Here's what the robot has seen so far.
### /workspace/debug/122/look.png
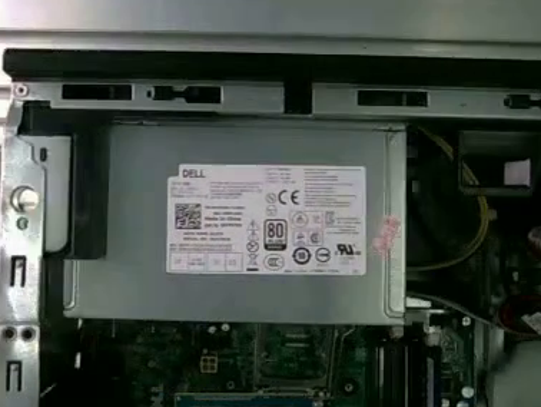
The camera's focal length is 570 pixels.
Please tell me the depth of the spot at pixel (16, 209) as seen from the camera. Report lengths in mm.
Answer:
201 mm.
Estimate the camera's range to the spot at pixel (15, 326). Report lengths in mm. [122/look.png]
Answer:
196 mm or so.
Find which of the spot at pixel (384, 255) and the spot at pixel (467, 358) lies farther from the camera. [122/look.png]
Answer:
It would be the spot at pixel (467, 358).
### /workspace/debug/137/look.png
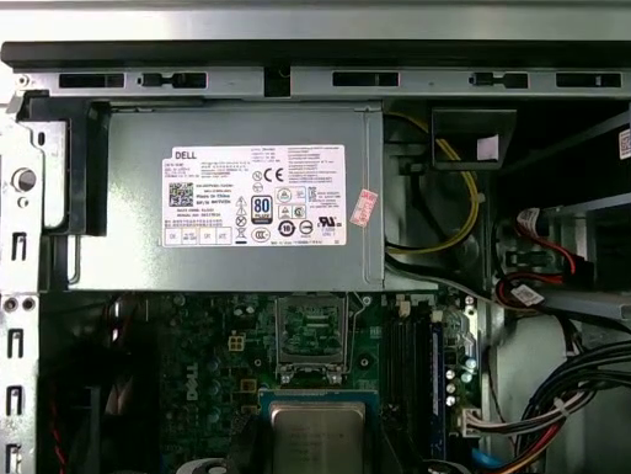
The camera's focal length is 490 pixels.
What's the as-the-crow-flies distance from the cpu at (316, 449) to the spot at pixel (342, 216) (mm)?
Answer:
Straight line: 94 mm.
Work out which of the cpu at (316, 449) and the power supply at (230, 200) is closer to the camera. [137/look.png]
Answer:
I'd say the cpu.
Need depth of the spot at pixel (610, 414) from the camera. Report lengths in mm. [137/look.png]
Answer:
366 mm or so.
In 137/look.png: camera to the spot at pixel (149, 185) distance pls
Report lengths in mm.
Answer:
Maybe 203 mm.
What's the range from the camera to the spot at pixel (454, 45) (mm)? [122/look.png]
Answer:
Maybe 405 mm.
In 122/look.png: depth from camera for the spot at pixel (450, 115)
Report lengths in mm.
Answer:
Roughly 224 mm from the viewpoint.
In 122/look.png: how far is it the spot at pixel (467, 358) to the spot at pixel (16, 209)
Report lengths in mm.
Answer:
My estimate is 293 mm.
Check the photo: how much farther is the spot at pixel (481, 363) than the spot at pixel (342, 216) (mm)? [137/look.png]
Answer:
That's about 148 mm.
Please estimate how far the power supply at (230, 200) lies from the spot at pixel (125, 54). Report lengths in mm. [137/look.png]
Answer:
Roughly 71 mm.
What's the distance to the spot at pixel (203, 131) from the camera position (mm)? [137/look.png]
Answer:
Roughly 205 mm from the viewpoint.
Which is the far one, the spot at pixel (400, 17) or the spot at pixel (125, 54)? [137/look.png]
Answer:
It would be the spot at pixel (400, 17).
